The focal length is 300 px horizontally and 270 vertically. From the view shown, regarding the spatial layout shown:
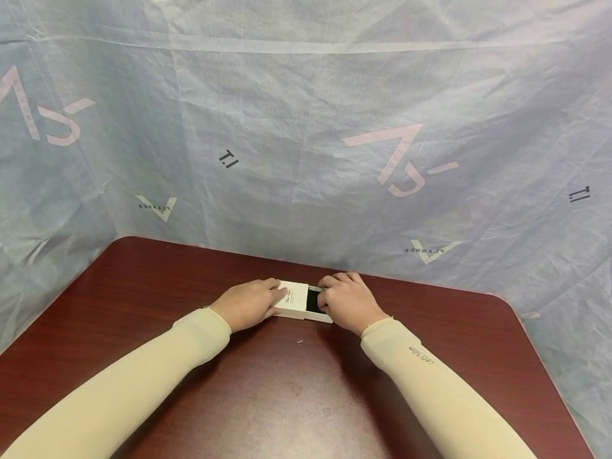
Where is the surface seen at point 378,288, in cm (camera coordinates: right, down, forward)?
(18.4, 16.6, 77.5)

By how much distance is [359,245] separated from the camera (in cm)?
69.4

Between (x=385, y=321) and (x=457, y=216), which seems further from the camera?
(x=457, y=216)

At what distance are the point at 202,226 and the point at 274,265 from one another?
8.10 inches

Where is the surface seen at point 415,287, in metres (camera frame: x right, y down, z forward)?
(0.280, 0.166, 0.790)

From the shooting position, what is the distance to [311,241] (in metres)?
0.68

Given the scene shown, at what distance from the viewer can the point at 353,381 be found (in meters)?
0.55

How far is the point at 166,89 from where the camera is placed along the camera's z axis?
17.59 inches

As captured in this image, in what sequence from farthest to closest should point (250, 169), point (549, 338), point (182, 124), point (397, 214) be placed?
point (549, 338)
point (397, 214)
point (250, 169)
point (182, 124)

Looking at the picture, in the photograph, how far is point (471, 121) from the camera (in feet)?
1.43

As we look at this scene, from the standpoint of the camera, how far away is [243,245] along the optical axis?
0.73m

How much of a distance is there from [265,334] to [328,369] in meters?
0.14

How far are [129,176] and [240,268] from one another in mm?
338

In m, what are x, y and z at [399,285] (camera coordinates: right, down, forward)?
(0.240, 0.162, 0.792)

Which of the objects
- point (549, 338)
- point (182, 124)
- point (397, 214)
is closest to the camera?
point (182, 124)

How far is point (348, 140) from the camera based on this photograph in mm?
481

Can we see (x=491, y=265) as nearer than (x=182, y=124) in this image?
No

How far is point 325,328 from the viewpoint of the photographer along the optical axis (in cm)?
63.6

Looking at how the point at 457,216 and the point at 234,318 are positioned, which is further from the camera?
the point at 457,216

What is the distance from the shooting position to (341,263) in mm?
752

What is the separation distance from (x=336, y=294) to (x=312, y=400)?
199 mm

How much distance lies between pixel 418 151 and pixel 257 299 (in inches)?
15.03

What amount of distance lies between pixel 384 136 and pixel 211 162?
0.981 feet
